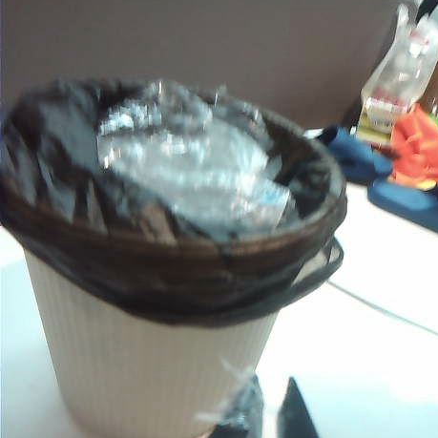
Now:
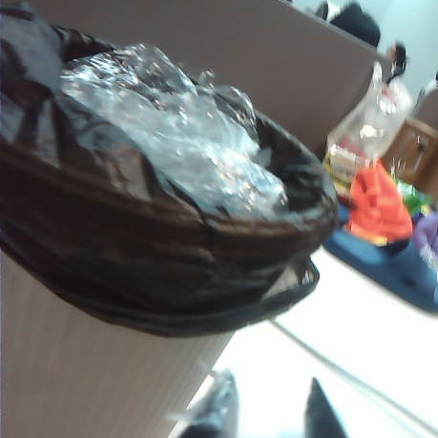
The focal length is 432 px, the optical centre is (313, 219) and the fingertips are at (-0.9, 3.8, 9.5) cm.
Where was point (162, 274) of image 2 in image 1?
[198, 291]
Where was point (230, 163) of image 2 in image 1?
[240, 187]
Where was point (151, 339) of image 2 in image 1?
[206, 331]
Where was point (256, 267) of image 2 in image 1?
[272, 272]
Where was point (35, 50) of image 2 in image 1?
[74, 133]
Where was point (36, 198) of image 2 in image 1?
[97, 257]
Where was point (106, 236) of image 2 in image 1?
[150, 274]
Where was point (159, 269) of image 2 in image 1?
[195, 288]
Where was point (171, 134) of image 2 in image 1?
[191, 168]
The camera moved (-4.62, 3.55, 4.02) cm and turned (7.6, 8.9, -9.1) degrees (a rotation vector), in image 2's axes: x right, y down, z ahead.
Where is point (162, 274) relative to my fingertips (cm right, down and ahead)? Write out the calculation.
Match in image 1: (198, 291)
Lens distortion: small
Without the rotation = (198, 291) rotated by (-7.6, -8.9, 9.1) degrees = (102, 331)
Disparity in x = 102 - 162 = -60 px
Pixels from centre = 102 - 313 = -211 px
Depth = (focal length * move right - pixels from centre * move ahead) / disparity = (432 * (-4.62) - (-211) * 4.02) / (-60) = (-1995.84 - (-848.22)) / (-60) = -1147.62 / (-60) = 19.1 cm
Right of the camera = (x - centre x) * depth / focal length = (162 - 313) * 19.1 / 432 = -6.7 cm
Down from the camera = (y - centre y) * depth / focal length = (274 - 219) * 19.1 / 432 = 2.4 cm
Offset = (right, down, depth) - fingertips = (-6.7, 2.4, 19.1) - (-0.9, 3.8, 9.5) = (-5.8, -1.4, 9.6) cm
Between the fingers? no
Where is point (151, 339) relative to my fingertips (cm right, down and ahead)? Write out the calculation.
Match in image 1: (206, 331)
Lens distortion: small
Without the rotation = (206, 331) rotated by (-7.6, -8.9, 9.1) degrees = (102, 377)
Disparity in x = 102 - 151 = -49 px
Pixels from centre = 102 - 313 = -211 px
Depth = (focal length * move right - pixels from centre * move ahead) / disparity = (432 * (-4.62) - (-211) * 4.02) / (-49) = (-1995.84 - (-848.22)) / (-49) = -1147.62 / (-49) = 23.4 cm
Right of the camera = (x - centre x) * depth / focal length = (151 - 313) * 23.4 / 432 = -8.8 cm
Down from the camera = (y - centre y) * depth / focal length = (339 - 219) * 23.4 / 432 = 6.5 cm
Offset = (right, down, depth) - fingertips = (-8.8, 6.5, 23.4) - (-0.9, 3.8, 9.5) = (-7.9, 2.7, 13.9) cm
Between the fingers? no
